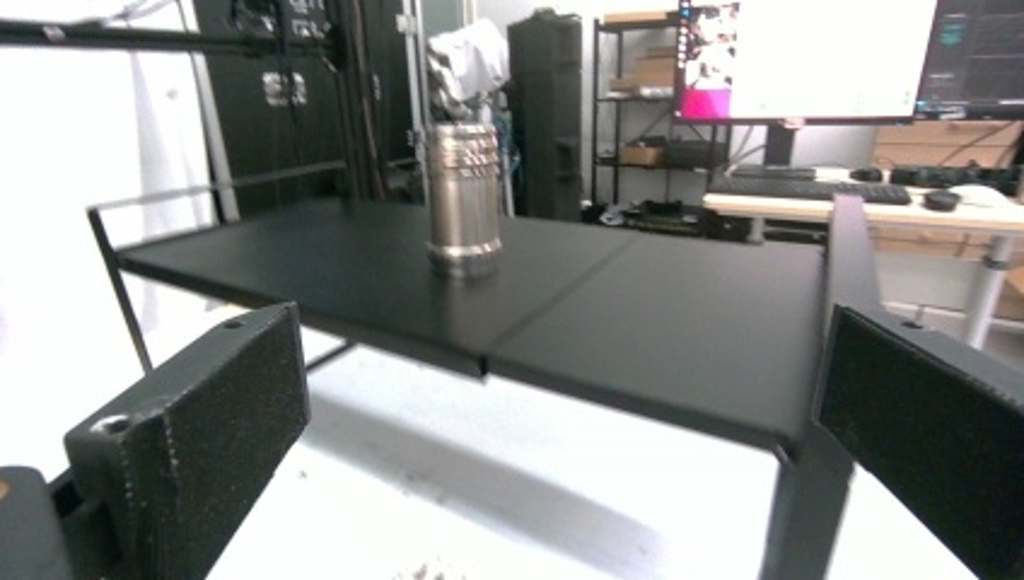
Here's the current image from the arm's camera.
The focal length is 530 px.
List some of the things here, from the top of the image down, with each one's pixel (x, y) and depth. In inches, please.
metal shelving unit: [617, 30]; 111.4 in
cardboard box: [655, 51]; 113.1 in
computer monitor: [742, 61]; 56.7 in
cardboard box: [643, 66]; 113.1 in
computer monitor: [974, 68]; 48.3 in
cardboard box: [665, 78]; 109.8 in
cardboard box: [617, 83]; 117.3 in
black cabinet: [544, 88]; 92.1 in
cardboard box: [636, 153]; 115.4 in
metallic cylindrical canister: [462, 158]; 10.5 in
black keyboard: [892, 194]; 45.5 in
black computer mouse: [940, 201]; 42.4 in
wooden desk: [996, 216]; 40.0 in

